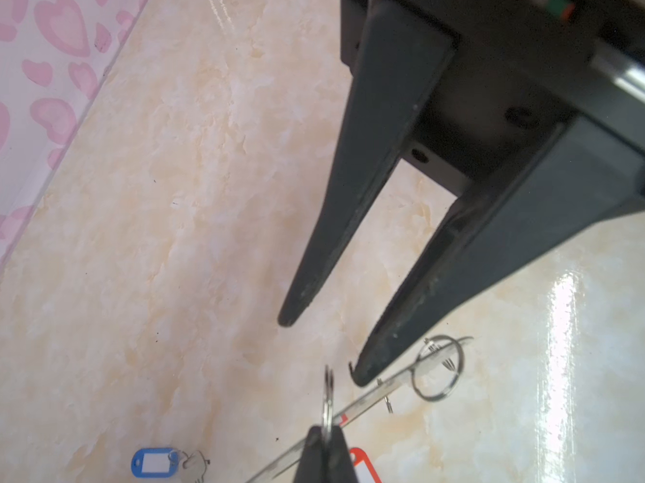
Prompt: Is the blue tagged key located at (152, 462) sitting left or right of the fingertips?
Response: With the gripper as reference, the blue tagged key located at (152, 462) sits to the left.

Prompt: How far ahead along the tool axis is the blue tagged key located at (152, 462) from the TCP in inches?
Response: Moving straight along its axis, the tool tip reaches the level of the blue tagged key located at (152, 462) after 5.0 inches.

